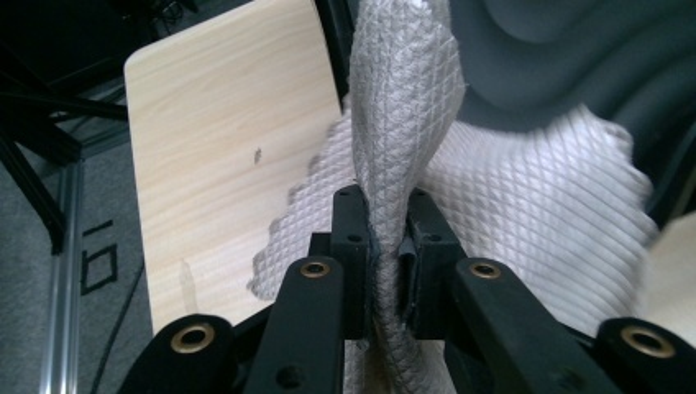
the spot at pixel (409,284) distance to camera: 84 mm
the spot at pixel (212,46) vs the spot at pixel (389,122) closest: the spot at pixel (389,122)
shallower of the spot at pixel (117,207) and the spot at pixel (245,35): the spot at pixel (245,35)
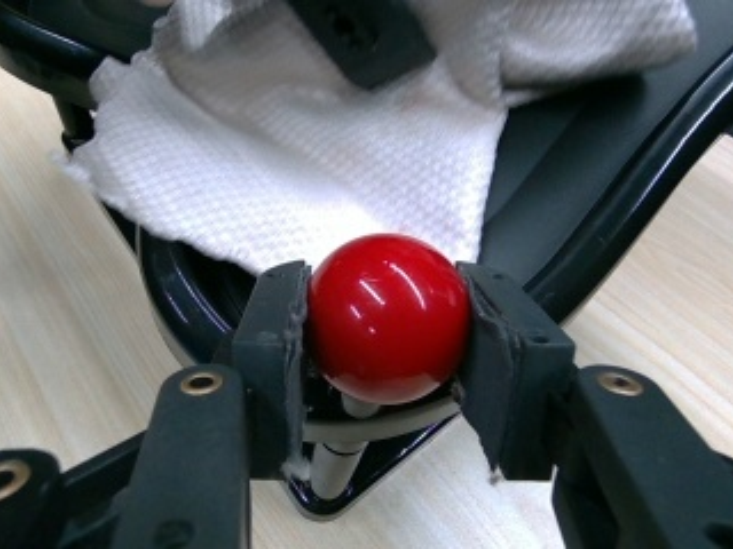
the spot at pixel (688,227) distance to camera: 337 mm
the towel at (310,149) vs the spot at pixel (429,291) closest: the spot at pixel (429,291)
shallower of the spot at pixel (617,275) and the spot at pixel (12,218): the spot at pixel (12,218)
